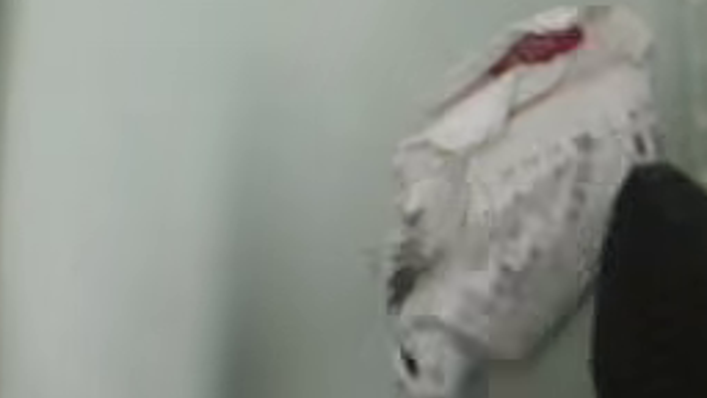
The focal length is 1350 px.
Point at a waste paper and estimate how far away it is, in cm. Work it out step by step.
Pixel: (515, 200)
Edges: (407, 390), (601, 8)
Size in the image = sqrt((601 - 407)^2 + (390 - 8)^2) = 428 px
True size ≈ 7.0 cm
Depth = focal length * true size / size in the image = 1350 * 7.0 / 428 = 22.1 cm
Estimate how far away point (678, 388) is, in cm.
10.3
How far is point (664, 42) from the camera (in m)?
0.230
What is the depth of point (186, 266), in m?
0.221
